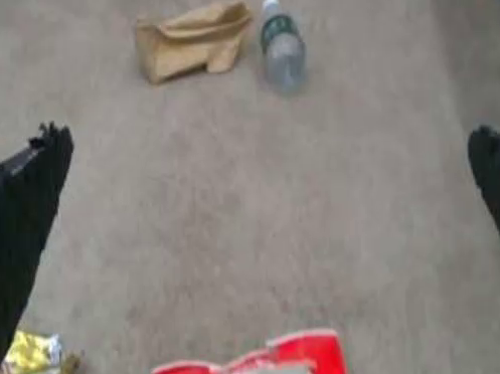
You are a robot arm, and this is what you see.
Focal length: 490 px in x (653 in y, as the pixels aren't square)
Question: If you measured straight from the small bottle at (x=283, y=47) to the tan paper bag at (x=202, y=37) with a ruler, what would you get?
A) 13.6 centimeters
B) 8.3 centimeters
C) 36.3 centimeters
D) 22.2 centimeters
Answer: A

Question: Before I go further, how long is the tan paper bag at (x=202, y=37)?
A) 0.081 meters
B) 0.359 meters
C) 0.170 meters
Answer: C

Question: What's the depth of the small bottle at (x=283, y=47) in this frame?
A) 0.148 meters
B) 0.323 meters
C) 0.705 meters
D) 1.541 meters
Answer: C

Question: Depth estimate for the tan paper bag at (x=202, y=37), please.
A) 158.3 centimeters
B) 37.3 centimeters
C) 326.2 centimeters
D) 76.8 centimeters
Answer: D

